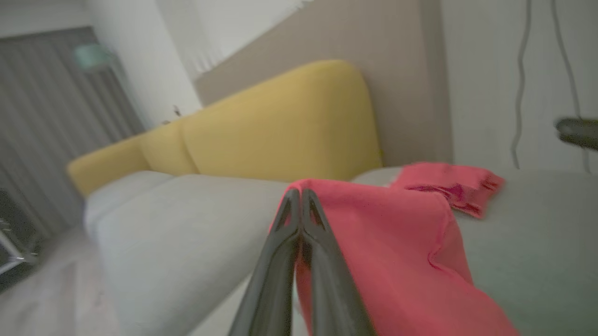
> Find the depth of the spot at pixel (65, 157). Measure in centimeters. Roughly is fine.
249 cm
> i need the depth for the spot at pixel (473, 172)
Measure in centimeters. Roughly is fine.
38 cm
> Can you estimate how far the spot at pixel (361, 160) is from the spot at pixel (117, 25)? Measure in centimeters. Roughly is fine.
268 cm
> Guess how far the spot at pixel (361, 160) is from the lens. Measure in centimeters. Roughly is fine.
77 cm
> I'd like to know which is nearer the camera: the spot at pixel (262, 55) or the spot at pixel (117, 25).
The spot at pixel (262, 55)
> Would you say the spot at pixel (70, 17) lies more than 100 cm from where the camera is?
Yes
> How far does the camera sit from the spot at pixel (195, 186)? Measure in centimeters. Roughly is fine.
102 cm
